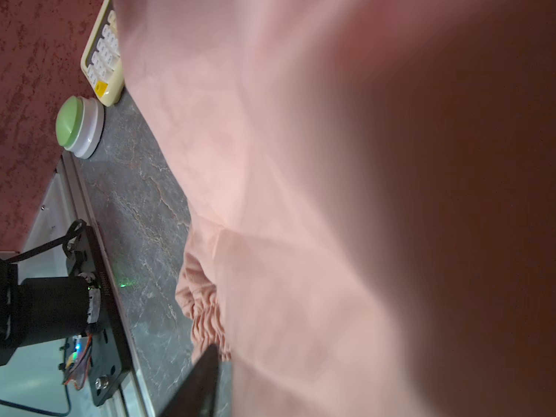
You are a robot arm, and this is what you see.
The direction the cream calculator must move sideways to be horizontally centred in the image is right.
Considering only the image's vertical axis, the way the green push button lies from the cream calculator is down.
